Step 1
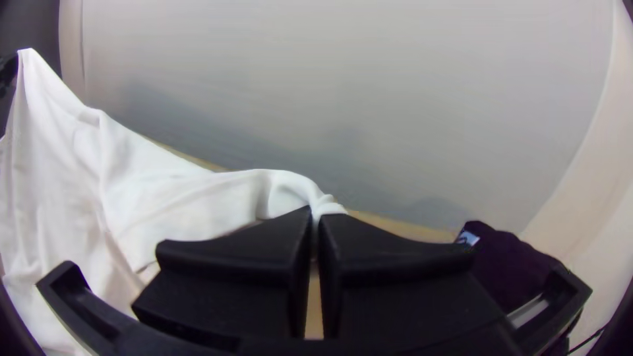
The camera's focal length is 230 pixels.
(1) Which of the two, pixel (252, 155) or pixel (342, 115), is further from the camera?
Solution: pixel (252, 155)
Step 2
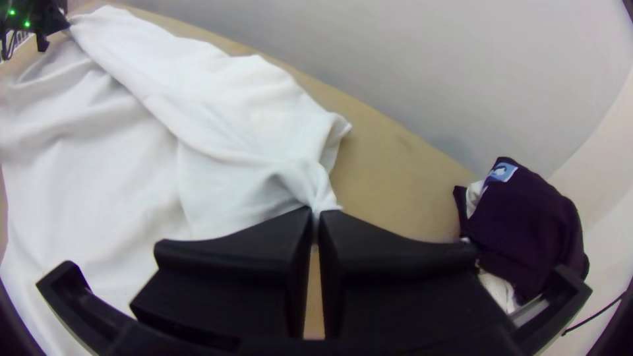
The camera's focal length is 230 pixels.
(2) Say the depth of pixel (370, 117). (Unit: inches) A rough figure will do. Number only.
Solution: 14
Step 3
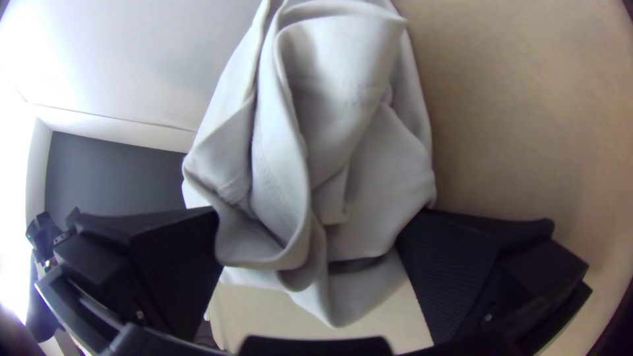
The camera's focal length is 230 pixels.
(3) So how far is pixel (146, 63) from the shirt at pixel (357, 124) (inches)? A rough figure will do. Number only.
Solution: 27
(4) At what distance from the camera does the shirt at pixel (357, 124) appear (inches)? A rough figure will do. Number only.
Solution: 3
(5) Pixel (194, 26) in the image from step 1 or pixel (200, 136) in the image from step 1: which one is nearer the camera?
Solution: pixel (194, 26) in the image from step 1
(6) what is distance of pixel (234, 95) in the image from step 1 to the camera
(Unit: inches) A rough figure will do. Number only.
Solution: 18
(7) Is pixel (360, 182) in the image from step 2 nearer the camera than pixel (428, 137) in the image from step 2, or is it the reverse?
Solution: pixel (360, 182) in the image from step 2
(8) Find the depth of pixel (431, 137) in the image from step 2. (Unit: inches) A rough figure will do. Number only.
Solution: 20
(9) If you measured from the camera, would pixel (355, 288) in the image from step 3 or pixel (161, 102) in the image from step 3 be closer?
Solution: pixel (355, 288) in the image from step 3
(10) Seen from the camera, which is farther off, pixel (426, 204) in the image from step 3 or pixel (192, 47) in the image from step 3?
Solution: pixel (192, 47) in the image from step 3
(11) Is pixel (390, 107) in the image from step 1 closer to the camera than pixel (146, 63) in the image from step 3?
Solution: Yes
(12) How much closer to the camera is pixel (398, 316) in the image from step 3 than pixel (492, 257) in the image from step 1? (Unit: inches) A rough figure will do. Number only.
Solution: 4
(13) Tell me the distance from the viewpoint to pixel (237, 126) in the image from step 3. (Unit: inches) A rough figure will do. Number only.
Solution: 3
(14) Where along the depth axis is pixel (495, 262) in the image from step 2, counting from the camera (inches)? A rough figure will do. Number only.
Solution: 7
